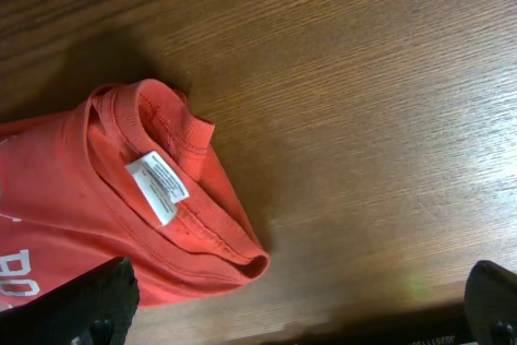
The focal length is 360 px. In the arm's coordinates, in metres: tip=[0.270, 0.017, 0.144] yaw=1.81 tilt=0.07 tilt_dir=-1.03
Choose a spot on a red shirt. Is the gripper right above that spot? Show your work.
Red shirt: at (56, 213)
Going straight down, the gripper lands at: (318, 97)
Offset right in the image ≈ -0.171 m
Offset up in the image ≈ -0.067 m
Image right, in the arm's axes = (cos(yaw), sin(yaw)) = (cos(1.81), sin(1.81)) = (-0.237, 0.972)
Image up, in the arm's axes = (-sin(yaw), cos(yaw)) = (-0.972, -0.237)
Move = offset right × image right + offset up × image up = -0.171 × (-0.237, 0.972) + (-0.067) × (-0.972, -0.237) = (0.106, -0.150) m
New position = tip + move = (0.270, 0.017) + (0.106, -0.150) = (0.376, -0.133) m
Length of the move = √(0.106² + (-0.150)²) = 0.184 m
Lined up (within 0.02 m)? 0.184 ≥ 0.02, so no
